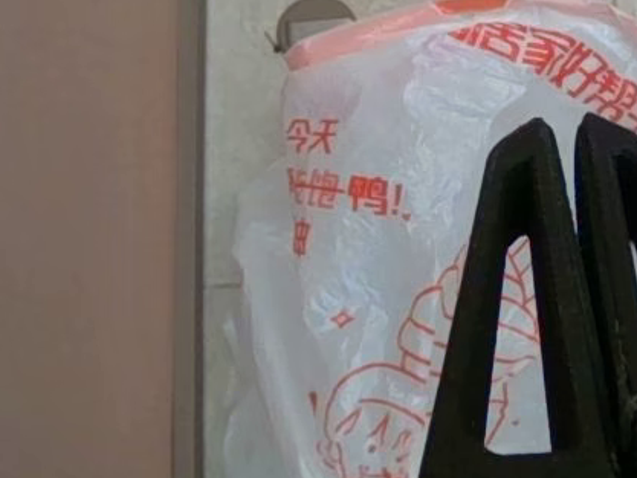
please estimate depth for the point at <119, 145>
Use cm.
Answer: about 54.9 cm
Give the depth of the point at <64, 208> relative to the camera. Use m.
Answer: about 0.486 m
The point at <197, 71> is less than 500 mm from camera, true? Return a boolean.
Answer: false
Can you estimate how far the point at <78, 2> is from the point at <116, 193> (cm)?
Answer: about 9.8 cm
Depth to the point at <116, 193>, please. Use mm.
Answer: about 540 mm
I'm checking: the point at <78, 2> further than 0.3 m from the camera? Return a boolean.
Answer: true
